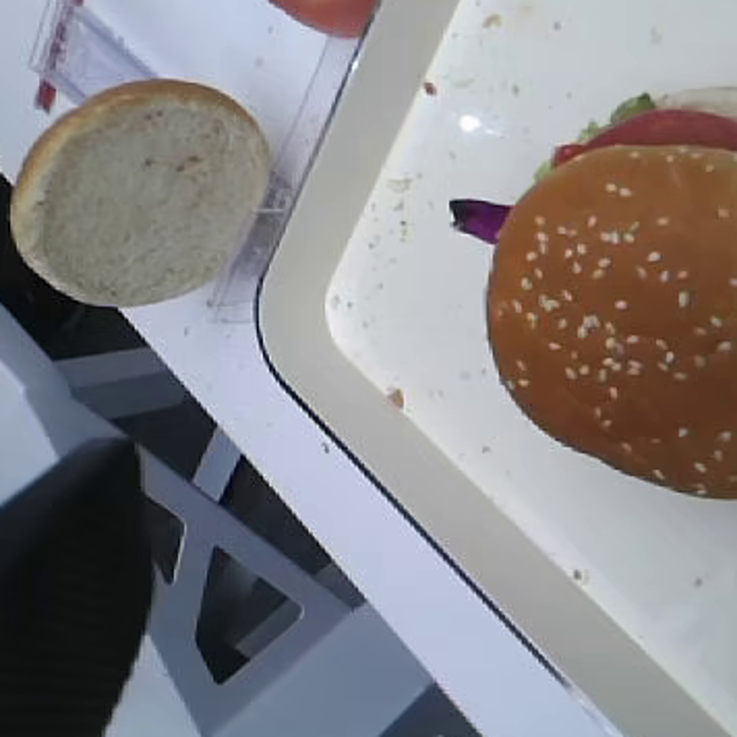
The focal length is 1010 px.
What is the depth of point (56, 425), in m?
0.452
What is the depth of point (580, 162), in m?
0.228
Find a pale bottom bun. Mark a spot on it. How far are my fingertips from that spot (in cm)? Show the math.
Where the fingertips would meet: pixel (453, 519), depth ~ 11.9 cm
Pale bottom bun: pixel (139, 193), depth ~ 33.2 cm
Ahead = object depth - fingertip depth = 33.2 - 11.9 = 21.3 cm
Right of the fingertips ~ -10.3 cm
Down from the fingertips ~ -4.8 cm
Total distance = sqrt(ahead**2 + right**2 + down**2) = sqrt(21.3**2 + (-10.3)**2 + (-4.8)**2) = 24.1 cm
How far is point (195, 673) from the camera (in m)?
0.524
